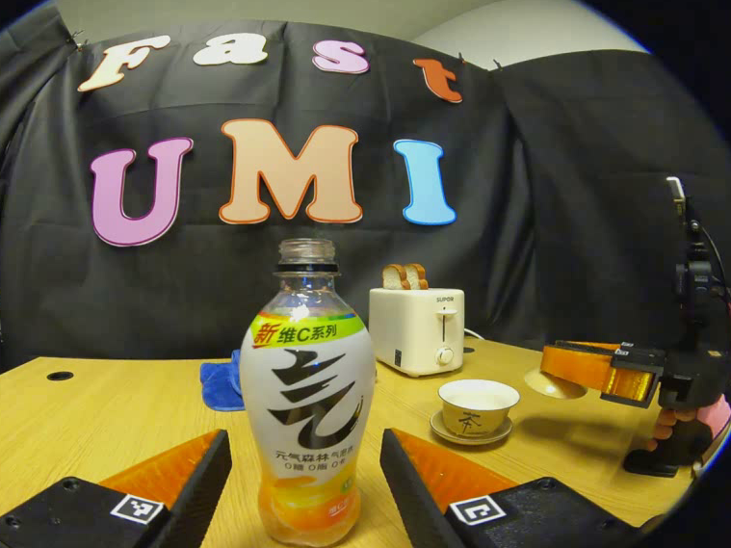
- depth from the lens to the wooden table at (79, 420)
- 24.0 centimetres
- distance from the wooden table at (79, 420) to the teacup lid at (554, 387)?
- 60.7 centimetres
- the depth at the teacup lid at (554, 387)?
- 26.5 centimetres
